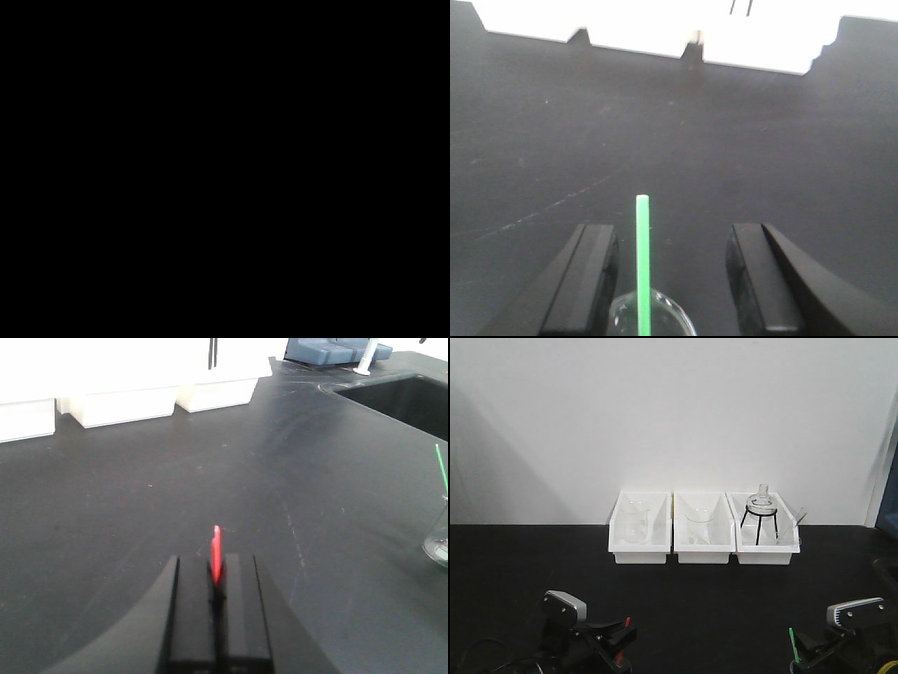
As far as I can tell, the recessed sink at (406,397) is 105.5 cm from the camera.
The range from the camera to point (128,585) is 24.6 cm.
From the lens, the blue tray at (330,351) is about 88.1 cm away.
Depth comparison of point (432,596) and point (312,528): the farther is point (312,528).
Between point (350,464) and point (273,589), the one closer to the camera is point (273,589).
